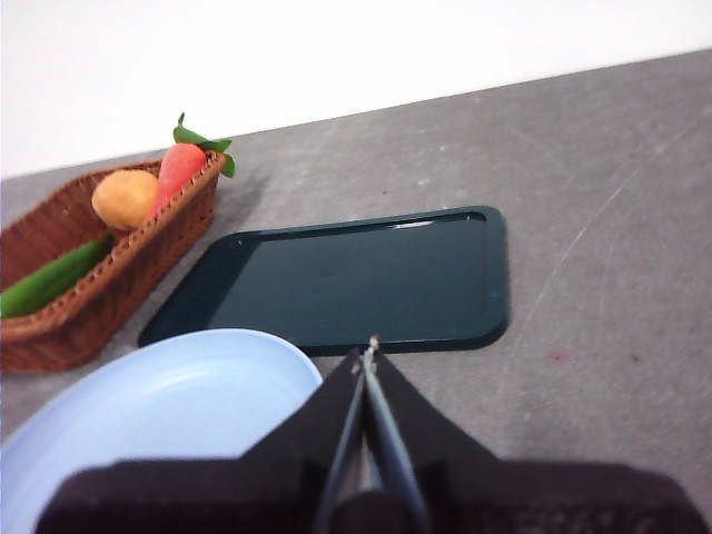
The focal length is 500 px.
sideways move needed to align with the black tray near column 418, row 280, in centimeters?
3.8 cm right

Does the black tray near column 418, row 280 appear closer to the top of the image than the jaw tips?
yes

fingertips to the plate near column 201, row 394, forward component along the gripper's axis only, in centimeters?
approximately 16.6 cm

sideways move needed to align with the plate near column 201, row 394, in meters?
0.105 m left

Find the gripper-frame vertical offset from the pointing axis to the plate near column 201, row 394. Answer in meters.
0.121 m down

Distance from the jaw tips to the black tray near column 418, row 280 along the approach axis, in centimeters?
approximately 22.8 cm

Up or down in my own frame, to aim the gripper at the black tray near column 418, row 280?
down

